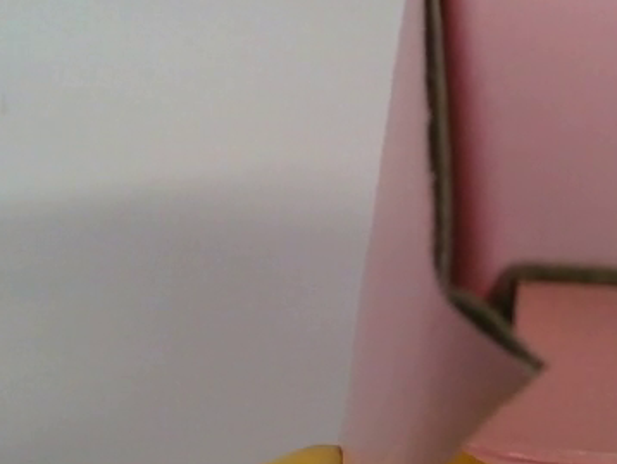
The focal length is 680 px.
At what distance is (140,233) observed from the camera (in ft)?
0.845

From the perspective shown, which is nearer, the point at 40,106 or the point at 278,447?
the point at 278,447

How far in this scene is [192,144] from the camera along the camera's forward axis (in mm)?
299

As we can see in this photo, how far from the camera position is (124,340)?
0.736 ft

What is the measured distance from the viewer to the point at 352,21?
16.45 inches

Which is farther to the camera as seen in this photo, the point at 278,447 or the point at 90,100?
the point at 90,100

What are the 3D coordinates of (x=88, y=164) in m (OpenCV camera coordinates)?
(-0.087, -0.027, 0.275)

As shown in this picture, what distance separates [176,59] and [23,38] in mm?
69

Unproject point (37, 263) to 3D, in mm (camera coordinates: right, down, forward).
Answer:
(-92, 11, 237)

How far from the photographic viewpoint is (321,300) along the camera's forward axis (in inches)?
10.12

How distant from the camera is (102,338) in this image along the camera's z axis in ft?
0.731

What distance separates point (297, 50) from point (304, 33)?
2.1 cm

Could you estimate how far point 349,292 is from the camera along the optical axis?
264 mm

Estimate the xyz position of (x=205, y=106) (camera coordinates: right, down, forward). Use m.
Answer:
(-0.047, -0.059, 0.320)

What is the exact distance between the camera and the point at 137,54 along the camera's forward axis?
0.334 meters

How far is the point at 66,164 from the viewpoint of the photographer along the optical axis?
0.891 ft

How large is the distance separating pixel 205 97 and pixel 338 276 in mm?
116

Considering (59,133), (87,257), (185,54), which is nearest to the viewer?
(87,257)

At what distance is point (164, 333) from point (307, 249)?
7.0 cm

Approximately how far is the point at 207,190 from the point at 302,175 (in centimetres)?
4.6

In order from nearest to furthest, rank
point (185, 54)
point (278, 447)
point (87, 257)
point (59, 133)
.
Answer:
1. point (278, 447)
2. point (87, 257)
3. point (59, 133)
4. point (185, 54)

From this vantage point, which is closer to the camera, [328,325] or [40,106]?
[328,325]

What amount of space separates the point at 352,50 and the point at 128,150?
0.534ft
